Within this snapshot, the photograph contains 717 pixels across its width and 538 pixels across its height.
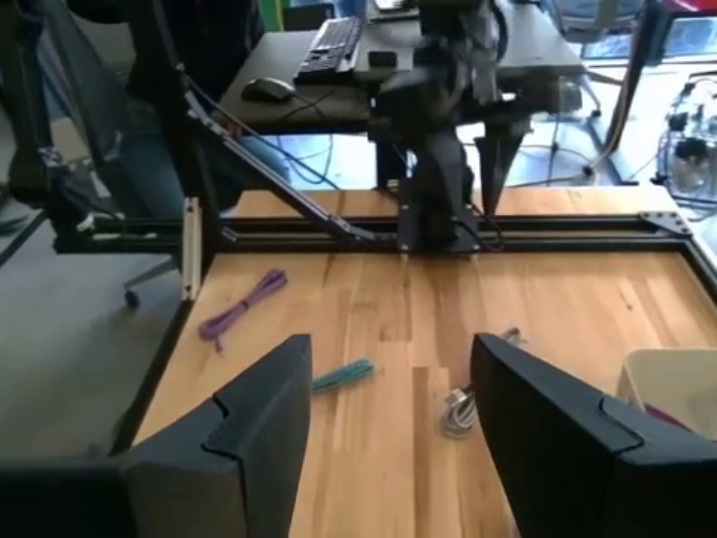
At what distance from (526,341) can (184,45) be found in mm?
1308

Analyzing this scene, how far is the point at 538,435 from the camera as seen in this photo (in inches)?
2.98

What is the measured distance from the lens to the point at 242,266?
772 mm

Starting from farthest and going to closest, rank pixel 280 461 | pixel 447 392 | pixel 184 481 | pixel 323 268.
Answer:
1. pixel 323 268
2. pixel 447 392
3. pixel 280 461
4. pixel 184 481

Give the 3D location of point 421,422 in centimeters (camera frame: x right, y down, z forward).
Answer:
(7.2, 17.3, 54.6)

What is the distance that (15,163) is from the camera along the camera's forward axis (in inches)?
27.55

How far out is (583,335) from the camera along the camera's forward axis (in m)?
0.62

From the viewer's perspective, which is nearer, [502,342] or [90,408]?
[502,342]

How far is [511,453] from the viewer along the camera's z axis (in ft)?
0.28

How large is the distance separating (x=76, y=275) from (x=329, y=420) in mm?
1982

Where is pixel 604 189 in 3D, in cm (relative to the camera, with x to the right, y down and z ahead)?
(43.7, -14.2, 86.1)

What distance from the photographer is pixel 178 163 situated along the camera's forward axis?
688 mm

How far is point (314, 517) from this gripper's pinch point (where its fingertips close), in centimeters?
43.2

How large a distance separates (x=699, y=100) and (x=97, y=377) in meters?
2.74

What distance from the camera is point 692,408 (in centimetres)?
53.0

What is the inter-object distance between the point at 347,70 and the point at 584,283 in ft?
2.46

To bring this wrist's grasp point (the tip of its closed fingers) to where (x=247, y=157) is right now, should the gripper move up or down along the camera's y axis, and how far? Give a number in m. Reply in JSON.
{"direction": "up", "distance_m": 0.178}

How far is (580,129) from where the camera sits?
2.84 m

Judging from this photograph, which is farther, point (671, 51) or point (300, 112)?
point (671, 51)

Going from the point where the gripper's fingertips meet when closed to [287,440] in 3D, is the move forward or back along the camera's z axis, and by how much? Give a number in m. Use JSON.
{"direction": "back", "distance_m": 0.029}

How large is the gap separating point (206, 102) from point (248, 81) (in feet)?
1.87

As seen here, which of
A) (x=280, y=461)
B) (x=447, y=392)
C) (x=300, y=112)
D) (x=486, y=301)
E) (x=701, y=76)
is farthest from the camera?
(x=701, y=76)

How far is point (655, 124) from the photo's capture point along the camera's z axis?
2738 mm

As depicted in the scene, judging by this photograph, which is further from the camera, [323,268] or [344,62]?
[344,62]

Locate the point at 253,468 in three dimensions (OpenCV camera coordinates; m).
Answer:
(-0.014, 0.026, 0.063)

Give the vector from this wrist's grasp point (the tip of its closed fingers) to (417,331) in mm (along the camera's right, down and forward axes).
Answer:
(70, 64, 539)

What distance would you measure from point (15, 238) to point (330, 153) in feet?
6.87
